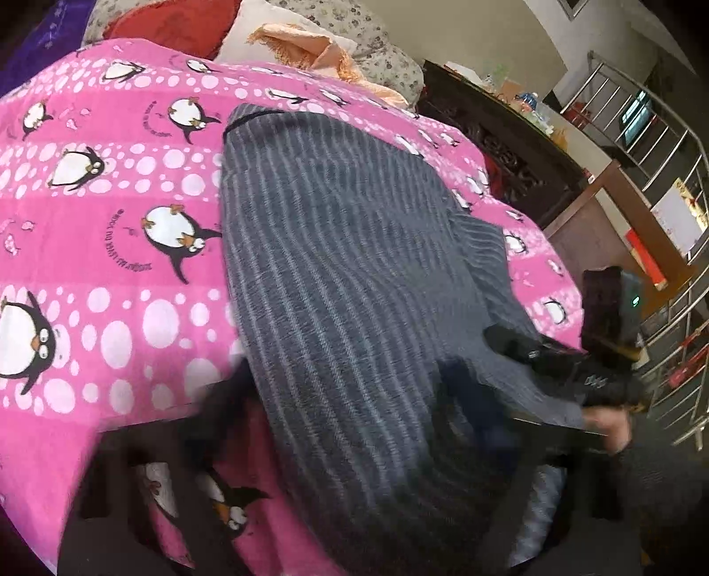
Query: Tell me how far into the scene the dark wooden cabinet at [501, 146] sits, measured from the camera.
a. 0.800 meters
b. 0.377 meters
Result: a
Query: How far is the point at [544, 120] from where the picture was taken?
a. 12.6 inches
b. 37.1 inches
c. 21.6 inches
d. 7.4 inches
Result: b
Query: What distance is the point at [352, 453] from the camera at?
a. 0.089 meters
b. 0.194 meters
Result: a
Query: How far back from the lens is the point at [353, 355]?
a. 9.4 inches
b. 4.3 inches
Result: b
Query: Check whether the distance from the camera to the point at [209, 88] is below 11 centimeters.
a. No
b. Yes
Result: a
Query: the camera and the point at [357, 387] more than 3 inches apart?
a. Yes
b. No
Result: a
